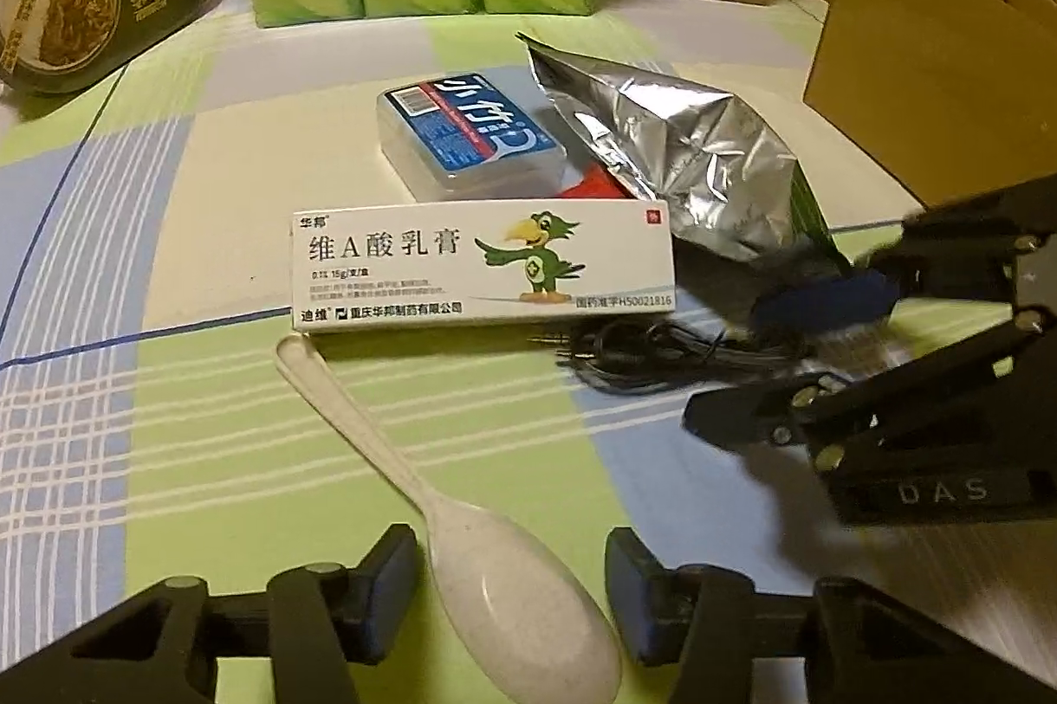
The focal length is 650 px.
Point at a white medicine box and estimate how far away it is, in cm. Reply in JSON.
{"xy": [484, 262], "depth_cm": 19.6}
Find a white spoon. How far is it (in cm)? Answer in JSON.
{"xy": [519, 630], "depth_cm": 13.7}
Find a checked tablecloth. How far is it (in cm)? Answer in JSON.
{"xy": [94, 353], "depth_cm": 19.9}
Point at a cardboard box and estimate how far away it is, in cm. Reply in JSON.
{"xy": [961, 50], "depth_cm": 23.0}
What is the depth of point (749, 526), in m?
0.176
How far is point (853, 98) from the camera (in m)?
0.314
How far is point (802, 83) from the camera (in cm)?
37.4
